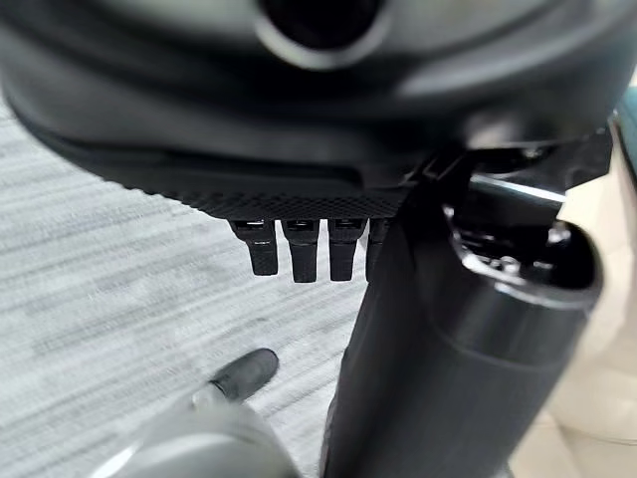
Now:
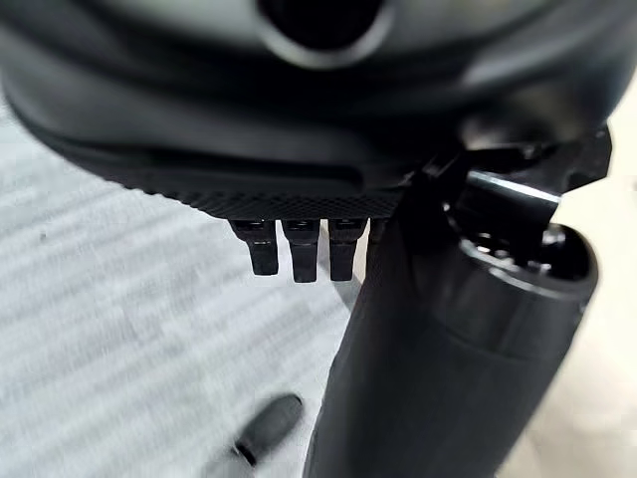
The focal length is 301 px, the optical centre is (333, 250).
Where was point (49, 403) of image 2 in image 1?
[64, 245]
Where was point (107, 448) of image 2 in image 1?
[119, 293]
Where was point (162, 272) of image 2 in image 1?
hidden
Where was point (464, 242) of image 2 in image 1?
on the gripper
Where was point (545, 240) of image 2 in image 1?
on the gripper
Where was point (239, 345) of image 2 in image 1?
hidden
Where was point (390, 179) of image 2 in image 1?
on the gripper
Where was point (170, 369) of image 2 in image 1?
[186, 235]
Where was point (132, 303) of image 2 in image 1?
hidden
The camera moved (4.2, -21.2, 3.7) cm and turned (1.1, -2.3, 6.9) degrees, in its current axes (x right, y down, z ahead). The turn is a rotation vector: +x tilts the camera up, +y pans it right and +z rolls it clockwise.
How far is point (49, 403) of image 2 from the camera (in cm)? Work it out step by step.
In image 1: (64, 245)
Lens distortion: small
Without the rotation = (64, 245) rotated by (-1.1, 2.3, -6.9) degrees = (86, 281)
Shift in y = 281 − 403 = -122 px
Pixels from centre = 281 − 250 = 31 px
Depth = (focal length × move down − pixels from centre × move ahead) / shift = (301 × (-21.2) − 31 × 3.7) / (-122) = (-6381.2 − 114.7) / (-122) = -6495.9 / (-122) = 53.2 cm
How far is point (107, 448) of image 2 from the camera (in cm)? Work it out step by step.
In image 1: (119, 293)
Lens distortion: small
Without the rotation = (119, 293) rotated by (-1.1, 2.3, -6.9) degrees = (143, 322)
Shift in y = 322 − 448 = -126 px
Pixels from centre = 322 − 250 = 72 px
Depth = (focal length × move down − pixels from centre × move ahead) / shift = (301 × (-21.2) − 72 × 3.7) / (-126) = (-6381.2 − 266.4) / (-126) = -6647.6 / (-126) = 52.8 cm
